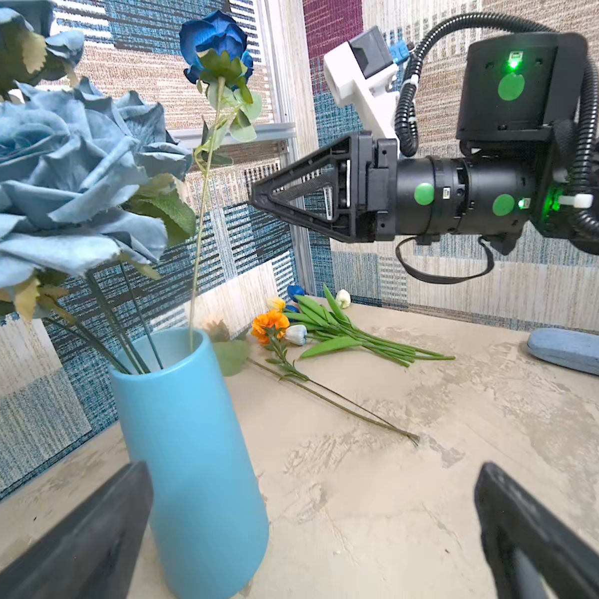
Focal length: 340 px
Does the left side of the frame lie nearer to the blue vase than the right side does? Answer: Yes
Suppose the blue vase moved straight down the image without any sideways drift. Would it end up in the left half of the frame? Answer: Yes
